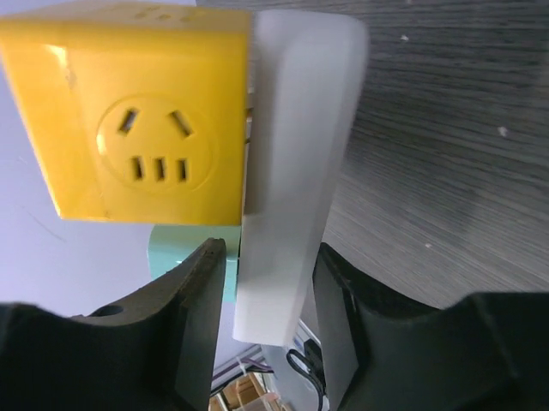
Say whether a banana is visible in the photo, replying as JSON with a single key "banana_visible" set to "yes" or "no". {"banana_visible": "no"}
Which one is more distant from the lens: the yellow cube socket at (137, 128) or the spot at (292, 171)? The spot at (292, 171).
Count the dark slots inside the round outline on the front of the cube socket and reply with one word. Five
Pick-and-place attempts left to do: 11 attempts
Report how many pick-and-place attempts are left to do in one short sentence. There are 11 attempts left to do.
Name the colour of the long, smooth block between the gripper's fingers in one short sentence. The long block is white.
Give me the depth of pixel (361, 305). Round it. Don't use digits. Eight centimetres.
